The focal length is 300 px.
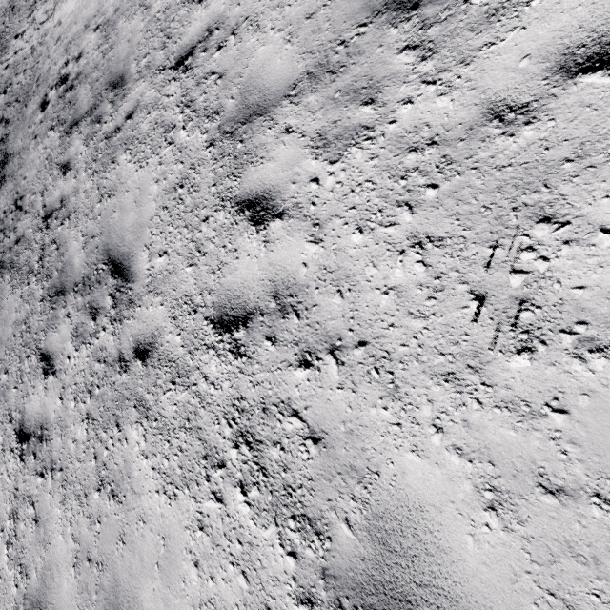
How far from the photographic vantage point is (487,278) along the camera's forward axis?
1694mm

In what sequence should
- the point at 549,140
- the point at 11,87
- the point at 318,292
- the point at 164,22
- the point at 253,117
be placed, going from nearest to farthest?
the point at 549,140, the point at 318,292, the point at 253,117, the point at 164,22, the point at 11,87

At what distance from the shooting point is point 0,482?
439 cm

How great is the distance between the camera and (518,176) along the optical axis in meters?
1.69

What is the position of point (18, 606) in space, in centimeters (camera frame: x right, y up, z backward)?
(-333, -351, -355)

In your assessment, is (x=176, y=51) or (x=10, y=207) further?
(x=10, y=207)

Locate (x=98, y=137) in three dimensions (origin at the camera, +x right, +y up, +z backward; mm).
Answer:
(-3769, 3055, -5570)

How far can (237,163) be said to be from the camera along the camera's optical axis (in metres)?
3.11

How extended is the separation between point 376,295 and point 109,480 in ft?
11.2

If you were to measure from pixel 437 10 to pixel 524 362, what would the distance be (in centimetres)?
242

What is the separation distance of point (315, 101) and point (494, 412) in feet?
8.95

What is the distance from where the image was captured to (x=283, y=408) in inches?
88.6

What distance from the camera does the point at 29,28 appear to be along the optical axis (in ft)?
55.1

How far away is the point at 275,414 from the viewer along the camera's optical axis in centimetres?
228

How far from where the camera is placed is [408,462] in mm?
1733

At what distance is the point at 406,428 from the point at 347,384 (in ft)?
1.44

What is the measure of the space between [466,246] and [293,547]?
86.6 inches

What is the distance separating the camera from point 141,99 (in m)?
4.87

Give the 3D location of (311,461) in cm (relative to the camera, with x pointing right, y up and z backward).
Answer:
(4, -105, -205)

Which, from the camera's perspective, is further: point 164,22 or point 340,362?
point 164,22

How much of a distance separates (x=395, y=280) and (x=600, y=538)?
4.89 feet

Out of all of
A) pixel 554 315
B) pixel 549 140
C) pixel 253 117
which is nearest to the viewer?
pixel 554 315

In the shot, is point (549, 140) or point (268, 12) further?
point (268, 12)
